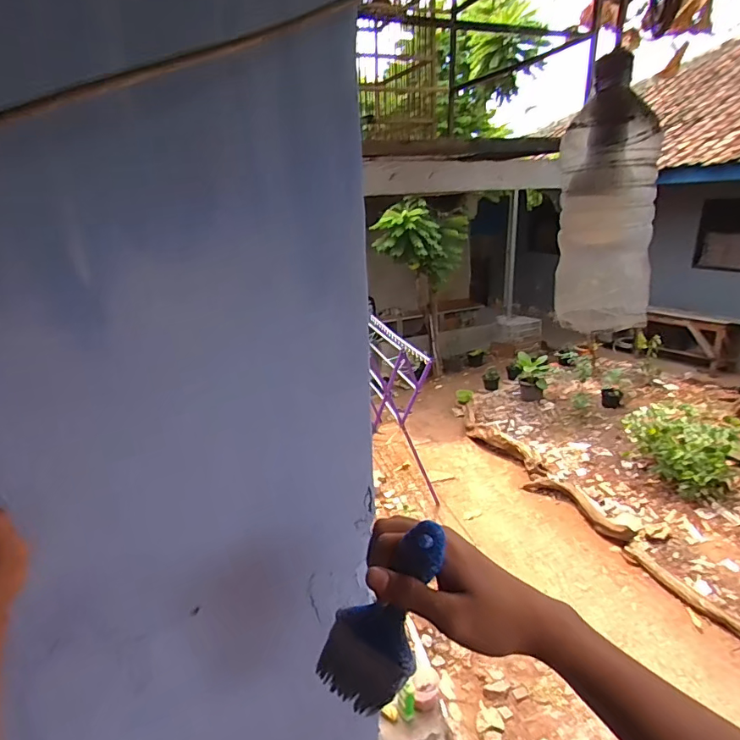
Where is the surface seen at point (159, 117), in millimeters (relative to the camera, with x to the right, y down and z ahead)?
(-151, -182, 351)

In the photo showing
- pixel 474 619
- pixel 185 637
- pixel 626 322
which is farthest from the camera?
pixel 185 637

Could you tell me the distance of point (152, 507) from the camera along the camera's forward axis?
44.5cm

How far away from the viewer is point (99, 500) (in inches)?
16.70

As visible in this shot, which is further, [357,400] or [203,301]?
[357,400]

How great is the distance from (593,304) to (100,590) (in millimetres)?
524

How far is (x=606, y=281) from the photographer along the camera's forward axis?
0.451 m

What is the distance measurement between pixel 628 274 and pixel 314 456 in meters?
0.342

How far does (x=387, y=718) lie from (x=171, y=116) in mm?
2741

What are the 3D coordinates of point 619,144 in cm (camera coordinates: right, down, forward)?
(21.2, -19.2, 41.5)

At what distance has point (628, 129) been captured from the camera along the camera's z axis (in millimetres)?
424

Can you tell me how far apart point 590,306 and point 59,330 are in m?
0.456

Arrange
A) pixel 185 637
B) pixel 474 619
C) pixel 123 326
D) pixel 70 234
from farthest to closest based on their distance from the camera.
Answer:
1. pixel 185 637
2. pixel 123 326
3. pixel 70 234
4. pixel 474 619

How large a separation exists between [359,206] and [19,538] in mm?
387

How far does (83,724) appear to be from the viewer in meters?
0.478

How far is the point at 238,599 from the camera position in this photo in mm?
501

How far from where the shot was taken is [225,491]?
471 mm

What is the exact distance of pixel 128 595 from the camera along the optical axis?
456 mm

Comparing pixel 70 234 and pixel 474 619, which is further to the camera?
pixel 70 234

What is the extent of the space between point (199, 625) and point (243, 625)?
0.045 m

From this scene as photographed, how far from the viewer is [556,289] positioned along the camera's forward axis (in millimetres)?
500

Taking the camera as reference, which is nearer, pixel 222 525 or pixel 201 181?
pixel 201 181

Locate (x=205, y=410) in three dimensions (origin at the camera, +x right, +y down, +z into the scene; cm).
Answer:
(-15.2, 3.7, 45.2)
